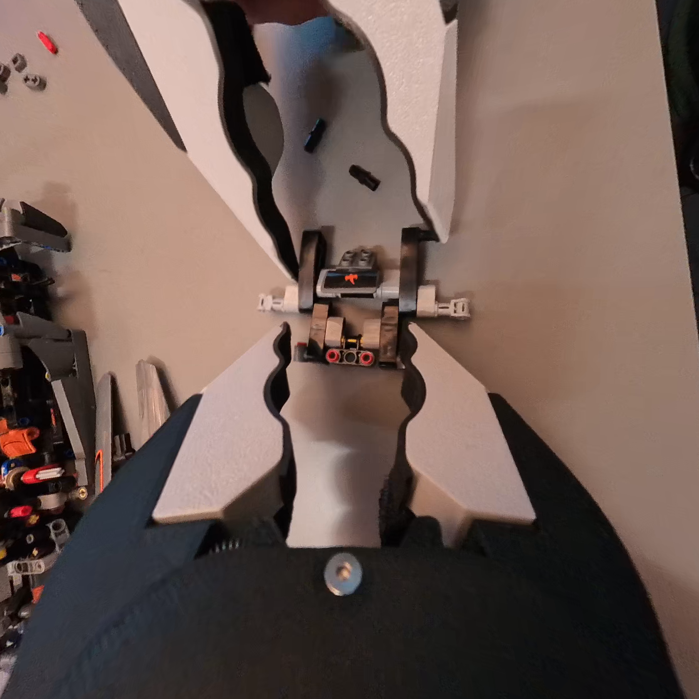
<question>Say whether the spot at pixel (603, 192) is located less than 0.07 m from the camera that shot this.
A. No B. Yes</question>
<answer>A. No</answer>
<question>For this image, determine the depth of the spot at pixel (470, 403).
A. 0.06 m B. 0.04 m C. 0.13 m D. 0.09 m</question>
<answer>D. 0.09 m</answer>
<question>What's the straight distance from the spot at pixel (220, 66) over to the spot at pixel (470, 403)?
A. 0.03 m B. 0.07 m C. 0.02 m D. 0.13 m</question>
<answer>D. 0.13 m</answer>
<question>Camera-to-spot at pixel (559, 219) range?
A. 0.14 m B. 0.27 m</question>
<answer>A. 0.14 m</answer>
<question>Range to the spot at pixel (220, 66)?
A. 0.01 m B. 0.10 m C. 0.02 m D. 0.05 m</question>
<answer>B. 0.10 m</answer>
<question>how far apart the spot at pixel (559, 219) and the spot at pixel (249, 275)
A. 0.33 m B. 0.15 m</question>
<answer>B. 0.15 m</answer>
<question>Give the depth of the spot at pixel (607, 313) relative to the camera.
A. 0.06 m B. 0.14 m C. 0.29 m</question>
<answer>B. 0.14 m</answer>
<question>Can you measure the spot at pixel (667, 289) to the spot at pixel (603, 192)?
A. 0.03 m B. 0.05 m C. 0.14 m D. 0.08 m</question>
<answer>B. 0.05 m</answer>
